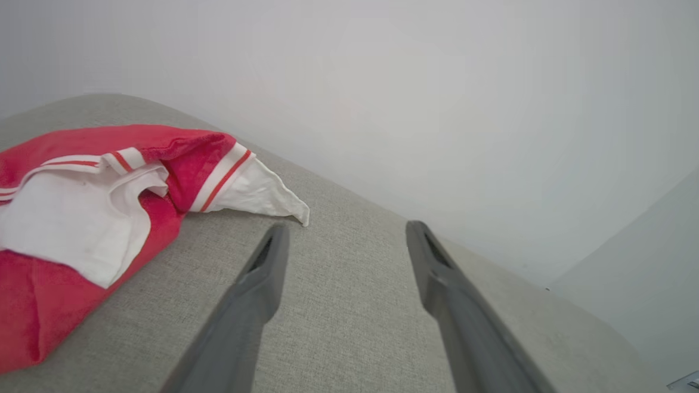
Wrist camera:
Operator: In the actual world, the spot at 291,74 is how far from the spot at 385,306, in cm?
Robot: 40.9 cm
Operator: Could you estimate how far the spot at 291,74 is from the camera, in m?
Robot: 0.508 m
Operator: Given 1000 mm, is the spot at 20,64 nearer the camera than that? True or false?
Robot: True
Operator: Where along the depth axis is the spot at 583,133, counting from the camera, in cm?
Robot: 56.4 cm
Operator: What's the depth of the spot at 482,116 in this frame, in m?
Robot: 0.548 m
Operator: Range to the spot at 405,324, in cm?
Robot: 29.1 cm
